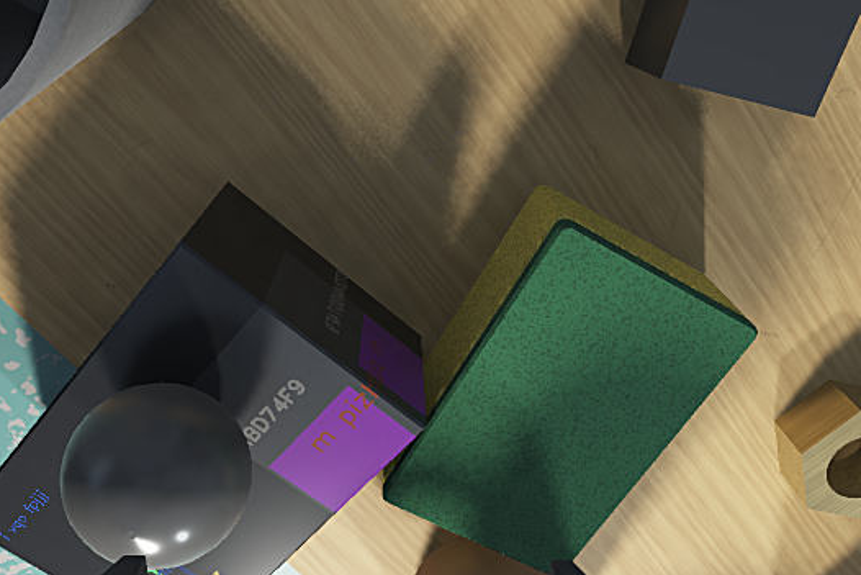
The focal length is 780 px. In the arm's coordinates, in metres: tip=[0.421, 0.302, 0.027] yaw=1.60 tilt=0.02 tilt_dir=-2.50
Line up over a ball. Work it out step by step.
Ball: at (156, 475)
Where the gripper would land: (372, 294)
Offset right in the image ~ -0.042 m
Offset up in the image ~ -0.003 m
Image right, in the arm's axes = (cos(yaw), sin(yaw)) = (cos(1.60), sin(1.60)) = (-0.029, 1.000)
Image up, in the arm's axes = (-sin(yaw), cos(yaw)) = (-1.000, -0.029)
Move = offset right * image right + offset up * image up = -0.042 * (-0.029, 1.000) + (-0.003) * (-1.000, -0.029) = (0.004, -0.042) m
Goal = tip + move = (0.421, 0.302) + (0.004, -0.042) = (0.425, 0.260) m
Distance to move = sqrt(0.004**2 + (-0.042)**2) = 0.042 m
Lined up already (within 0.02 m)? 0.042 >= 0.02, so no
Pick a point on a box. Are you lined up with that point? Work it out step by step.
Box: at (277, 375)
Where the gripper would land: (372, 294)
Offset right in the image ~ -0.022 m
Offset up in the image ~ 0.001 m
Image right, in the arm's axes = (cos(yaw), sin(yaw)) = (cos(1.60), sin(1.60)) = (-0.029, 1.000)
Image up, in the arm's axes = (-sin(yaw), cos(yaw)) = (-1.000, -0.029)
Move = offset right * image right + offset up * image up = -0.022 * (-0.029, 1.000) + 0.001 * (-1.000, -0.029) = (0.000, -0.022) m
Goal = tip + move = (0.421, 0.302) + (0.000, -0.022) = (0.421, 0.280) m
Distance to move = sqrt(0.000**2 + (-0.022)**2) = 0.022 m
Lined up (within 0.02 m)? 0.022 >= 0.02, so no
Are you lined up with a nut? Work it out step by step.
Nut: at (814, 446)
Where the gripper would land: (372, 294)
Offset right in the image ~ 0.142 m
Offset up in the image ~ -0.040 m
Image right, in the arm's axes = (cos(yaw), sin(yaw)) = (cos(1.60), sin(1.60)) = (-0.029, 1.000)
Image up, in the arm's axes = (-sin(yaw), cos(yaw)) = (-1.000, -0.029)
Move = offset right * image right + offset up * image up = 0.142 * (-0.029, 1.000) + (-0.040) * (-1.000, -0.029) = (0.036, 0.143) m
Goal = tip + move = (0.421, 0.302) + (0.036, 0.143) = (0.457, 0.445) m
Distance to move = sqrt(0.036**2 + 0.143**2) = 0.147 m
Lined up (within 0.02 m)? 0.147 >= 0.02, so no
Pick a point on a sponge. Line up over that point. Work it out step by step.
Sponge: at (562, 382)
Where the gripper would land: (372, 294)
Offset right in the image ~ 0.054 m
Offset up in the image ~ -0.009 m
Image right, in the arm's axes = (cos(yaw), sin(yaw)) = (cos(1.60), sin(1.60)) = (-0.029, 1.000)
Image up, in the arm's axes = (-sin(yaw), cos(yaw)) = (-1.000, -0.029)
Move = offset right * image right + offset up * image up = 0.054 * (-0.029, 1.000) + (-0.009) * (-1.000, -0.029) = (0.007, 0.054) m
Goal = tip + move = (0.421, 0.302) + (0.007, 0.054) = (0.428, 0.356) m
Distance to move = sqrt(0.007**2 + 0.054**2) = 0.054 m
Lined up already (within 0.02 m)? 0.054 >= 0.02, so no
